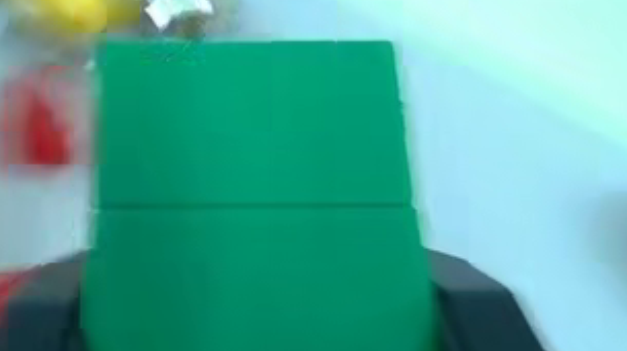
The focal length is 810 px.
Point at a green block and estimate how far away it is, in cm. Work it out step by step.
Pixel: (202, 122)
Edges: (97, 125), (403, 123)
Apparent span = sqrt((403 - 97)^2 + (125 - 123)^2) = 306 px
Real span: about 3.1 cm
Depth = focal length * real span / apparent span = 810 * 3.1 / 306 = 8.2 cm
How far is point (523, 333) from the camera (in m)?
0.07
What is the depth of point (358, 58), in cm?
8.6
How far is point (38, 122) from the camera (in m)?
0.31
